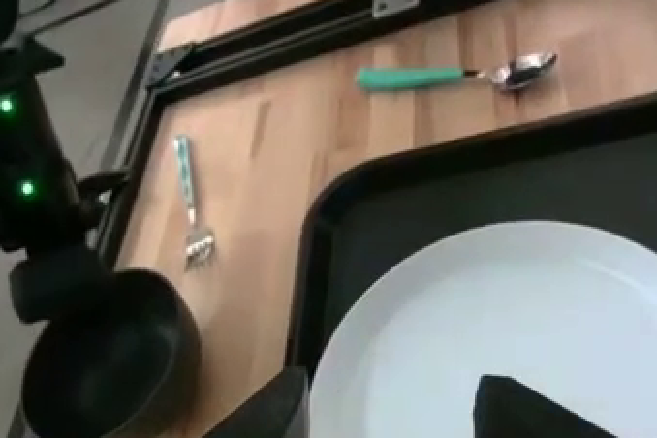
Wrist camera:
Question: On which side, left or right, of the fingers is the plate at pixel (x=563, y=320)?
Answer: Right.

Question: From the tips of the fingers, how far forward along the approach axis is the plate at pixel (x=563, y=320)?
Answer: It's 11.2 in.

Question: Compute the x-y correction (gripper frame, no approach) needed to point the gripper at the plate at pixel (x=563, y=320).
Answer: Move 5.5 in right and 4.2 in down.

